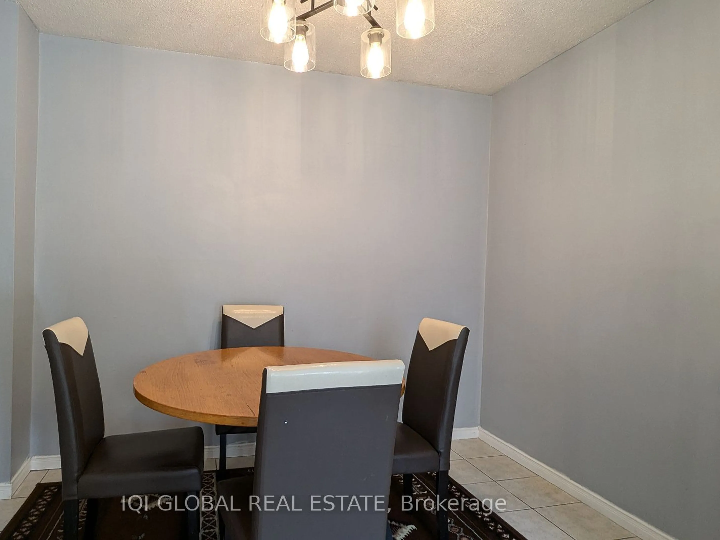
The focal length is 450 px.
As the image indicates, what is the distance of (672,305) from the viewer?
2189 mm

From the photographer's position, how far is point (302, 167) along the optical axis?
298cm

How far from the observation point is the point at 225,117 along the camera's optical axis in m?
2.79

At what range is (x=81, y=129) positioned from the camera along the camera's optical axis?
249 cm

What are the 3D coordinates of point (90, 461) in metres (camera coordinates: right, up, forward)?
(-0.96, -0.68, 1.53)

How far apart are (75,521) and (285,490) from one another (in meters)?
0.82

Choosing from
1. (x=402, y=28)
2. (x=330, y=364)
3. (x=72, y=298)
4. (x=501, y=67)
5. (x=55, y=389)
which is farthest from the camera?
(x=501, y=67)

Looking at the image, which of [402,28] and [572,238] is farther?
[572,238]

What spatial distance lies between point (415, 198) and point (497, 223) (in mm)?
611

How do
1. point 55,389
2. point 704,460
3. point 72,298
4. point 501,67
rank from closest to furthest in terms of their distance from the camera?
1. point 55,389
2. point 704,460
3. point 72,298
4. point 501,67

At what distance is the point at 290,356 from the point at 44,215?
1.67 m

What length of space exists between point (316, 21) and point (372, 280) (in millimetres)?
1618

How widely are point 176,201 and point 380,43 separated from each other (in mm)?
1544

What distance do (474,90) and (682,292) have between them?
194cm

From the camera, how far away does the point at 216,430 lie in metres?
2.37

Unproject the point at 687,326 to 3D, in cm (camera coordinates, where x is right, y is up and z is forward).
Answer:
(140, -24, 212)

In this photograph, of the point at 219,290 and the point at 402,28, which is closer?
the point at 402,28

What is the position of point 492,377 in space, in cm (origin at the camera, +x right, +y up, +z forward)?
(92, -76, 335)

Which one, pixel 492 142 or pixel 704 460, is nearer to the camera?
pixel 704 460

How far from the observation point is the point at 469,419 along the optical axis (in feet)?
11.3

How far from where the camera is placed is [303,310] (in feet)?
9.80

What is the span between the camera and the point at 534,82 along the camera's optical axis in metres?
3.04

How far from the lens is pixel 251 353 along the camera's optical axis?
2.19 m
